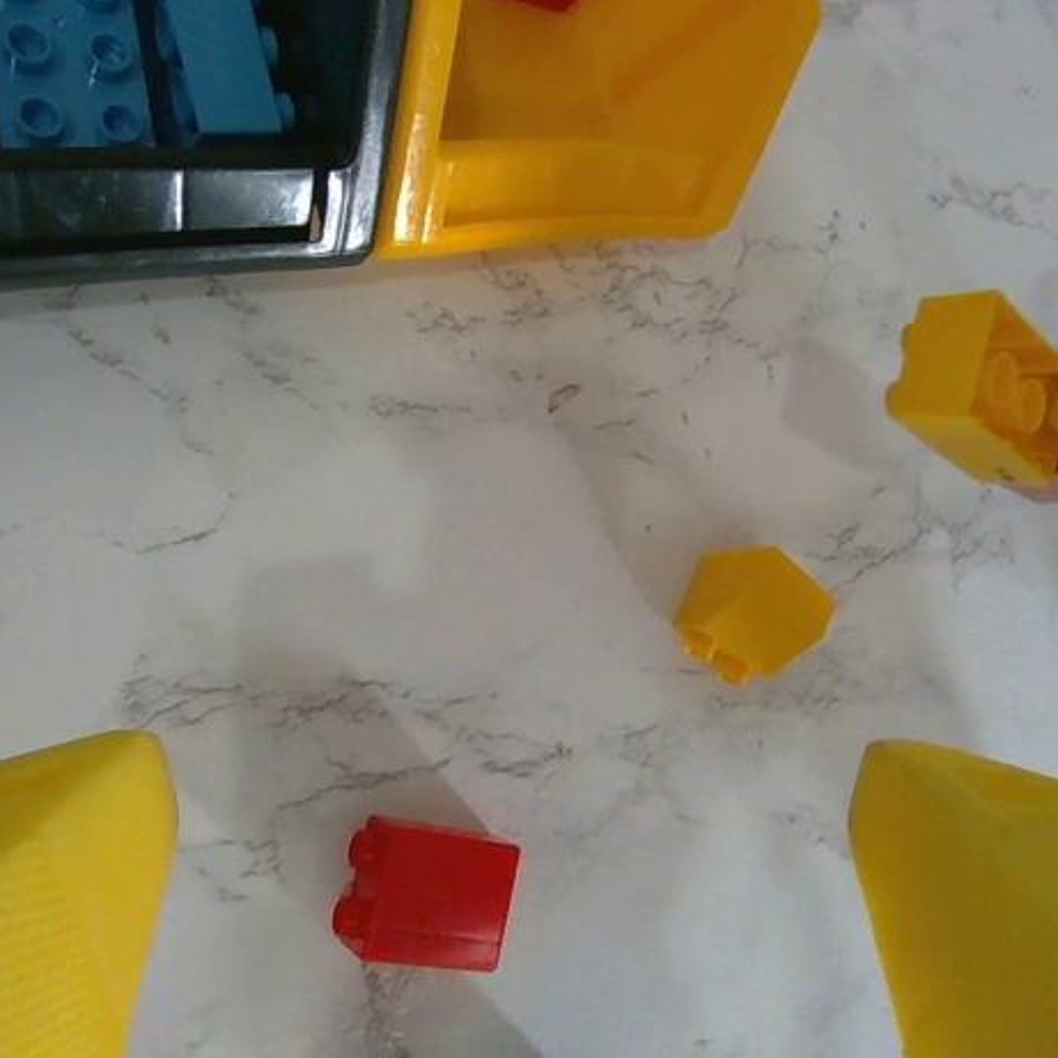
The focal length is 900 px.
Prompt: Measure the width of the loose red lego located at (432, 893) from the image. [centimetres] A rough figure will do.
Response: 4 centimetres

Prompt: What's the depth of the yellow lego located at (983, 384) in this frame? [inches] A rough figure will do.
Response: 8 inches

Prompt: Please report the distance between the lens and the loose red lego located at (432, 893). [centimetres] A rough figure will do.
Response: 22 centimetres

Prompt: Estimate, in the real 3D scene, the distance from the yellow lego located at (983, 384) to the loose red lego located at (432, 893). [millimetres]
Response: 180 millimetres

